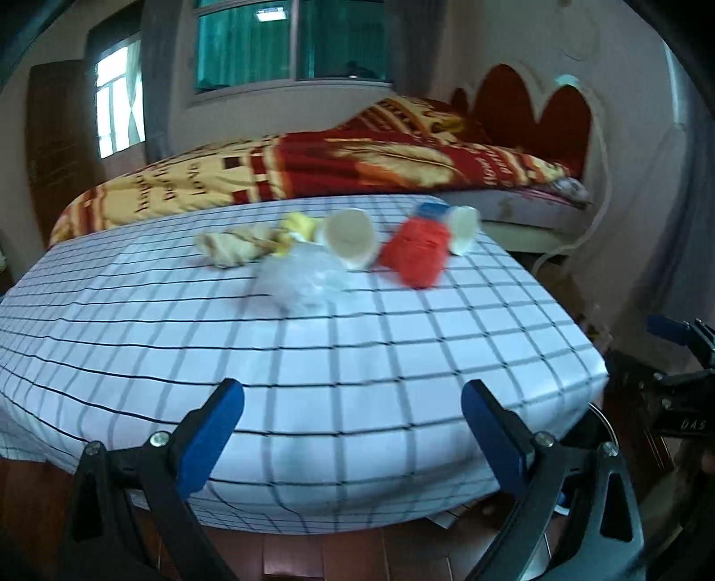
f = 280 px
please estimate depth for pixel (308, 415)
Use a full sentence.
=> The camera sees pixel (308, 415) at a depth of 6.6 in.
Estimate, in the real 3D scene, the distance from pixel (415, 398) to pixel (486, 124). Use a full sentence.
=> Pixel (415, 398) and pixel (486, 124) sit about 65.3 in from each other.
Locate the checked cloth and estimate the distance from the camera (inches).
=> (357, 349), 8.5 in
